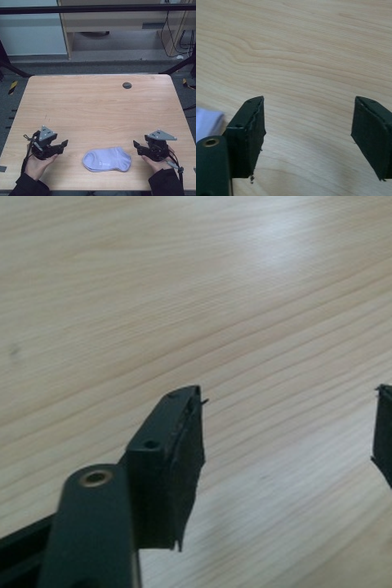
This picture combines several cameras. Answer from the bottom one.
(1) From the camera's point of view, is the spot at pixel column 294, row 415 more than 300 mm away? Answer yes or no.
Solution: no
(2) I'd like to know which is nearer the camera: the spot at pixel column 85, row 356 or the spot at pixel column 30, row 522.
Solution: the spot at pixel column 30, row 522
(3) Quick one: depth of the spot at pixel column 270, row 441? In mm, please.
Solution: around 159 mm
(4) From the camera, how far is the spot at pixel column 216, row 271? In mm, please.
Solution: around 223 mm
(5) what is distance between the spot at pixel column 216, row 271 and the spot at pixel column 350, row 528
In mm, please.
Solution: around 165 mm
